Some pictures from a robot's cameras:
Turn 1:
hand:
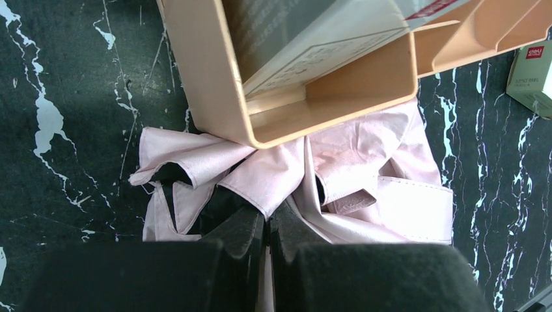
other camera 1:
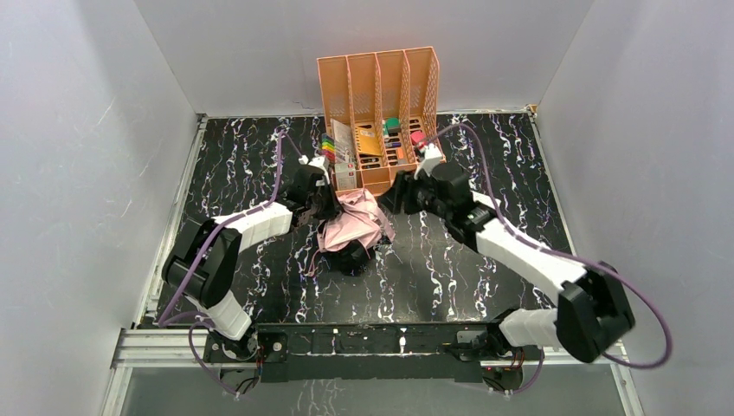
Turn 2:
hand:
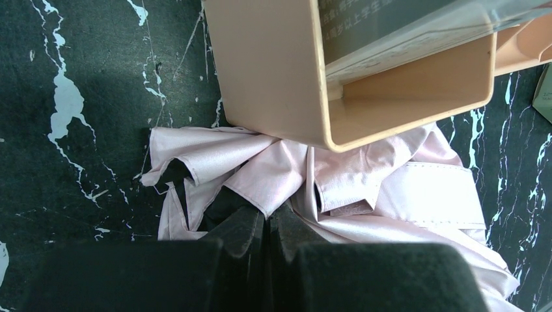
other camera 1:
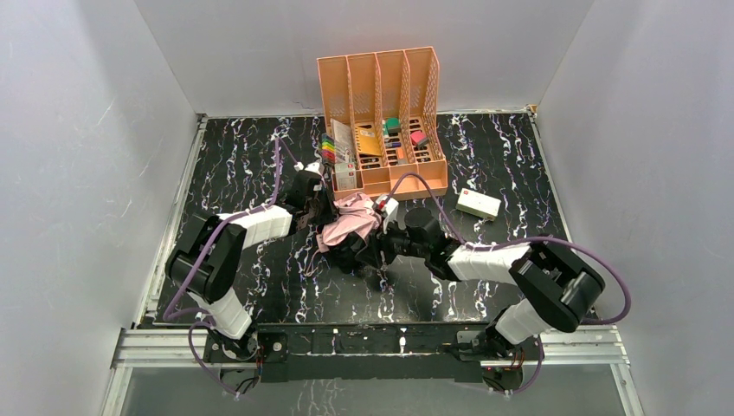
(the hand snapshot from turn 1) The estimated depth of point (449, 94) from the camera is 27.3cm.
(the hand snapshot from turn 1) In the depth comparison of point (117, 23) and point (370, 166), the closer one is point (370, 166).
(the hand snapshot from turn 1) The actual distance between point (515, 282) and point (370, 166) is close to 45.2cm.
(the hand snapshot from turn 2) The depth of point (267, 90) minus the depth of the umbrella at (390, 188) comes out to -3.6cm.
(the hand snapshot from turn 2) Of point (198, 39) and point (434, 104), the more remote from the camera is point (198, 39).
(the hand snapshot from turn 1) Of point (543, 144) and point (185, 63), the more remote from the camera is point (543, 144).
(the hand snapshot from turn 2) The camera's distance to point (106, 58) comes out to 12.4cm.
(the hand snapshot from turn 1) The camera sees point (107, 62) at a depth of 14.6cm.
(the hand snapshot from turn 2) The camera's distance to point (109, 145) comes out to 13.1cm.
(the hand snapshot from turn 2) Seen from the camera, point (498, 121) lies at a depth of 28.3cm.
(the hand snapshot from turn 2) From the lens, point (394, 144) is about 13.4cm away.
